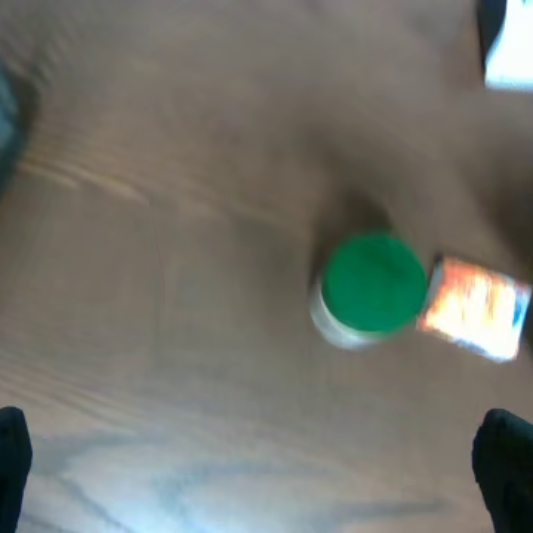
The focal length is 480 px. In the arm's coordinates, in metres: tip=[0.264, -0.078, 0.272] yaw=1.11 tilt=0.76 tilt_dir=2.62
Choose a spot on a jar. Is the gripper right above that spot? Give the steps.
Jar: at (370, 289)
Spot straight below the gripper: (226, 420)
Error right in the picture ≈ 0.091 m
Error up in the picture ≈ 0.082 m
Picture right, in the arm's axes = (cos(yaw), sin(yaw)) = (cos(1.11), sin(1.11)) = (0.445, 0.896)
Picture up, in the arm's axes = (-sin(yaw), cos(yaw)) = (-0.896, 0.445)
Move = error right · picture right + error up · picture up = 0.091 · (0.445, 0.896) + 0.082 · (-0.896, 0.445) = (-0.033, 0.118) m
New position = tip + move = (0.264, -0.078) + (-0.033, 0.118) = (0.231, 0.040) m
Distance to move = √((-0.033)² + 0.118²) = 0.123 m
Lined up (within 0.02 m)? 0.123 ≥ 0.02, so no
